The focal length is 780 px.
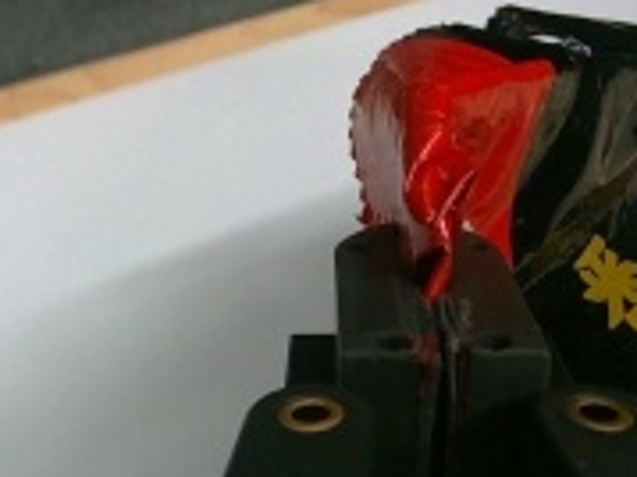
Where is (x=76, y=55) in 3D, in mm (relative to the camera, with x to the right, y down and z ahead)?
(-379, -288, 1237)

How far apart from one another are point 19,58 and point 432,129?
49.06 inches

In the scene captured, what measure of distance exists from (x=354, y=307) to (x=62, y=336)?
15.3 cm

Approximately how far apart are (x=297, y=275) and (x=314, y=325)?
19 millimetres

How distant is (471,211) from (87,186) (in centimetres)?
17.8

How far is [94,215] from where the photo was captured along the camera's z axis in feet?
0.811

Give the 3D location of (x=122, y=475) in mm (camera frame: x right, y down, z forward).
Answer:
(-50, 61, 197)

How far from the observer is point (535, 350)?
7.8cm

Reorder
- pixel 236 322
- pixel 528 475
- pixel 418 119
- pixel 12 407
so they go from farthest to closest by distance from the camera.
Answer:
1. pixel 236 322
2. pixel 12 407
3. pixel 418 119
4. pixel 528 475

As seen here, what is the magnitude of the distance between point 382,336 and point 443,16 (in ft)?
0.913

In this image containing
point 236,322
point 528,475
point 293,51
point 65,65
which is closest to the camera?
point 528,475

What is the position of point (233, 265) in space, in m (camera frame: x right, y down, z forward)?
(-0.026, 0.008, 0.242)

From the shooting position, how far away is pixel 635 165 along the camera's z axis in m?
0.131

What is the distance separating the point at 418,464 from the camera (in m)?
0.081

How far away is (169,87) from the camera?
0.287 meters

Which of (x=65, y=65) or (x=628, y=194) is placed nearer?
(x=628, y=194)

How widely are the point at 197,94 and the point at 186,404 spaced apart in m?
0.125

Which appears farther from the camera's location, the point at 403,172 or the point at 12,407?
the point at 12,407

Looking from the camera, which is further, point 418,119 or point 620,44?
point 620,44

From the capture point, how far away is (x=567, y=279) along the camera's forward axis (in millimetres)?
120

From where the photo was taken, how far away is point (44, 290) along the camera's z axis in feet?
0.748

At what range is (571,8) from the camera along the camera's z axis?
0.348 metres

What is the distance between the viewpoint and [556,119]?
111 millimetres
